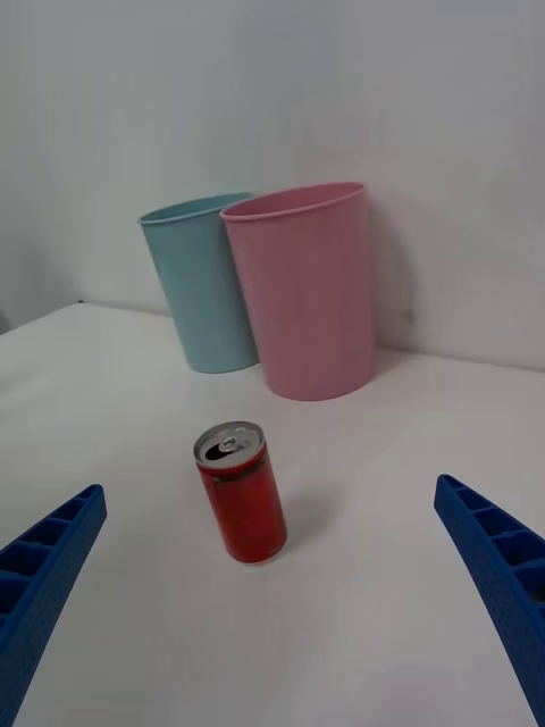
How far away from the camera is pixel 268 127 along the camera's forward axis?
1.866 ft

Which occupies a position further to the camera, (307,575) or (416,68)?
(416,68)

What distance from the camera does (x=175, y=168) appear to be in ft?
2.310

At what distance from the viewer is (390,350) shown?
0.613 metres

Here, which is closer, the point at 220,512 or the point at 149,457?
the point at 220,512

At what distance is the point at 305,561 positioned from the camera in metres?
0.343

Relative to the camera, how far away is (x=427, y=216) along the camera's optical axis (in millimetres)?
500

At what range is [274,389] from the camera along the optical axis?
0.564 meters

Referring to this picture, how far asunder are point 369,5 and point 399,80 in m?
0.075

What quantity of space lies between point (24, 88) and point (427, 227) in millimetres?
824

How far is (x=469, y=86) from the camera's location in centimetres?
42.0

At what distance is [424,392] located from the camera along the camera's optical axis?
0.510 meters

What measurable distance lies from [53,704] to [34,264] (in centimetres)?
113.5

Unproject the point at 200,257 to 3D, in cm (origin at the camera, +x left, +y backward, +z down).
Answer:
(8.3, -55.2, -13.6)

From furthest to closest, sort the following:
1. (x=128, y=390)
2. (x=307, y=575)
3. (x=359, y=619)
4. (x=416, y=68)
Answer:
(x=128, y=390)
(x=416, y=68)
(x=307, y=575)
(x=359, y=619)

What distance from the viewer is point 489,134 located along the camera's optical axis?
428 mm

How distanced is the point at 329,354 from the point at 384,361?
115 millimetres

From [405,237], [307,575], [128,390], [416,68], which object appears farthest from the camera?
[128,390]

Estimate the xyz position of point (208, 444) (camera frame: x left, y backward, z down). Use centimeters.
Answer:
(4.4, -33.0, 5.7)

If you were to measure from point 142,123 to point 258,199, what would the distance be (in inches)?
11.55

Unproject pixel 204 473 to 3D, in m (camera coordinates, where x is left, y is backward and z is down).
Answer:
(0.044, -0.312, 0.074)

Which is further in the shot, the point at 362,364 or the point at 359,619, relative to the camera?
the point at 362,364

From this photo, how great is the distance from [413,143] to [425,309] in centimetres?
19.0
